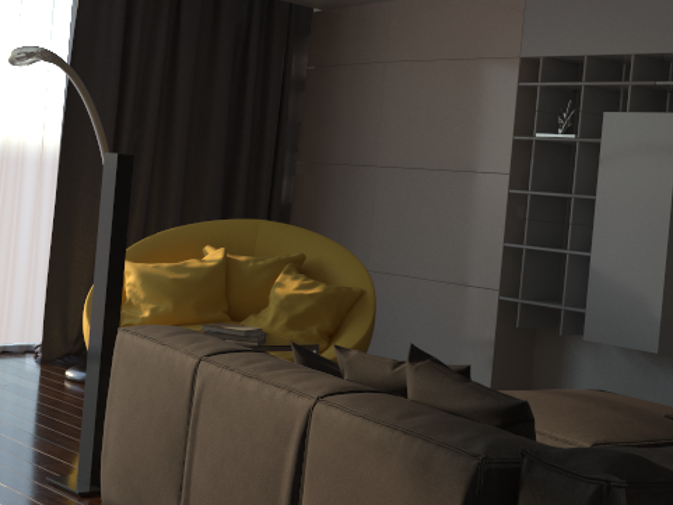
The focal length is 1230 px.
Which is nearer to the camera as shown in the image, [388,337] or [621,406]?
[621,406]

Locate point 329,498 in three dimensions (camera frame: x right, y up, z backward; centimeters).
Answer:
(-2, -61, -308)

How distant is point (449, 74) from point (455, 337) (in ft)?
5.40

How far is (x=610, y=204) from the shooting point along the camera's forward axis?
6.76m

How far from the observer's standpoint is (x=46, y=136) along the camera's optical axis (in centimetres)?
794

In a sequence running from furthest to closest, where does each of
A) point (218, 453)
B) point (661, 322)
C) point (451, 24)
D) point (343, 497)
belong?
point (451, 24) → point (661, 322) → point (218, 453) → point (343, 497)

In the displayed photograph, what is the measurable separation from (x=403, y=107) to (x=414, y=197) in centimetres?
61

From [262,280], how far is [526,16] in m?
2.28

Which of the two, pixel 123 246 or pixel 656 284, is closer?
pixel 123 246

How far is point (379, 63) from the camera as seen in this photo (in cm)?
819

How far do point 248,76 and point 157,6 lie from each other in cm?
88

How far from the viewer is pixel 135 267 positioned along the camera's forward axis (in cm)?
652

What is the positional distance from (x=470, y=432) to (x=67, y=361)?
17.5 feet

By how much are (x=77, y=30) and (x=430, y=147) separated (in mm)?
2309

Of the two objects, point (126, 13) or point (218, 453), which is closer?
point (218, 453)

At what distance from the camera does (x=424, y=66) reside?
7.86 metres

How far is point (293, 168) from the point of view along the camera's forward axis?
29.7 feet

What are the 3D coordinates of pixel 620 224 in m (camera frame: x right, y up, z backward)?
(1.56, 0.15, -6.71)

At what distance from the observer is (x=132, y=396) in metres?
4.15

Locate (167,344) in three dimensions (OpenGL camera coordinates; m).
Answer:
(-0.55, -0.30, -4.04)

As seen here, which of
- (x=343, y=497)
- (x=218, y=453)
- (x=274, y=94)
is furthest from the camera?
(x=274, y=94)

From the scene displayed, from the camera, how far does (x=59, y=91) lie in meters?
7.92

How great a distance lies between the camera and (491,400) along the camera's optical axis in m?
3.04
